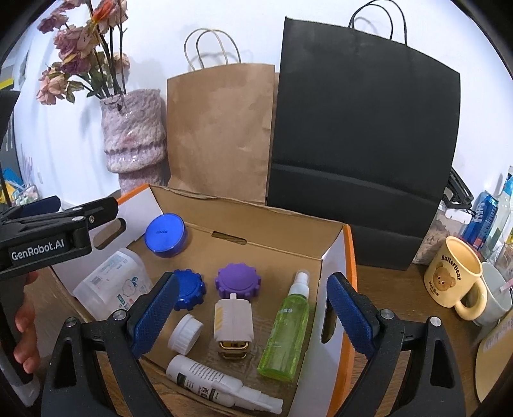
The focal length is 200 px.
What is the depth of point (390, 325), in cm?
5.5
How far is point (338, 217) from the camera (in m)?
0.242
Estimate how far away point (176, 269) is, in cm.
24.2
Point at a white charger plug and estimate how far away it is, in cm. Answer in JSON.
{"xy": [233, 321], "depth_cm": 14.7}
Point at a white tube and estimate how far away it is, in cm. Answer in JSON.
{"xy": [221, 383], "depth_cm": 10.8}
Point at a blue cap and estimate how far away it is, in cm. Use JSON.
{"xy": [188, 289], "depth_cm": 19.7}
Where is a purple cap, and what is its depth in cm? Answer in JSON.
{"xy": [238, 281], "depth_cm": 21.3}
